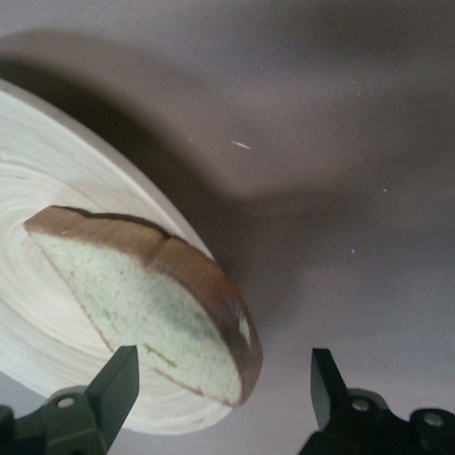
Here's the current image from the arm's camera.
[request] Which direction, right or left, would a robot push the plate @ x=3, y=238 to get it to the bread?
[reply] right
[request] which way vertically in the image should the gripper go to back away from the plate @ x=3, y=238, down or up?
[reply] down
